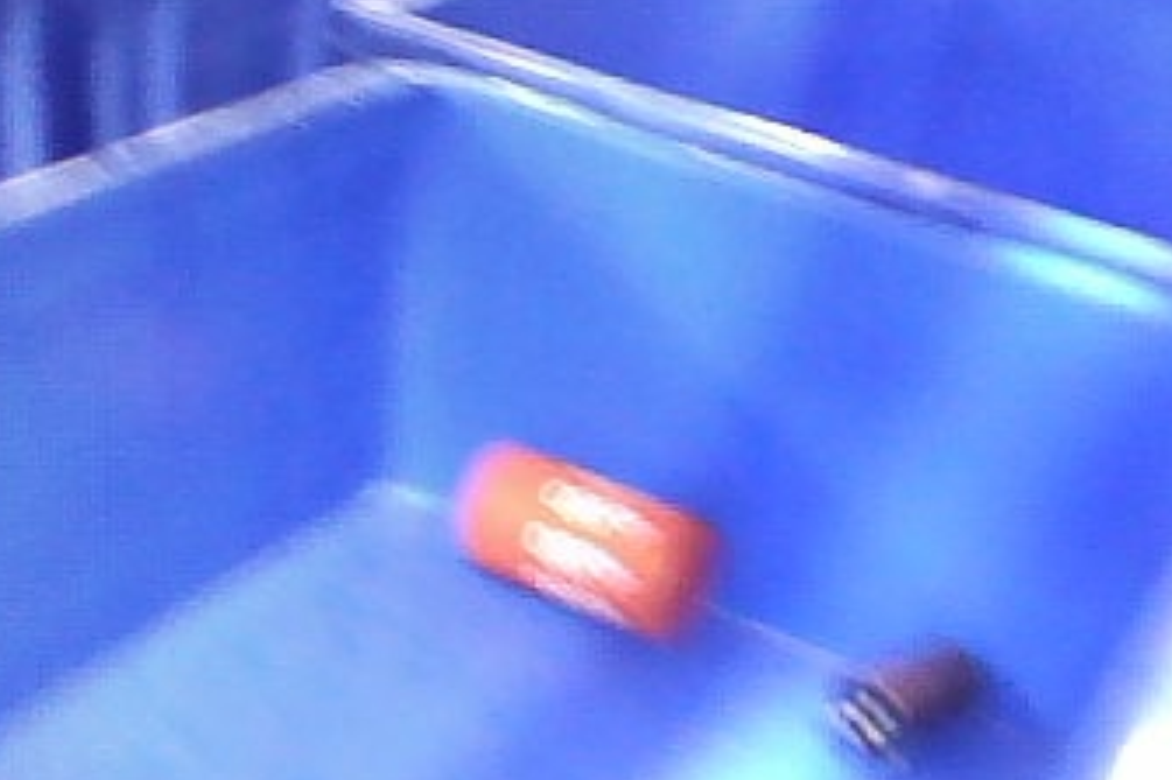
If you stood in front of the camera facing into its lens, which hand would be on the side of the capacitor near (914, 690): right or left?
left
If a robot asked for the rightmost of the capacitor near (914, 690) and the orange can near (547, 522) picked the capacitor near (914, 690), did it make a mistake?
no
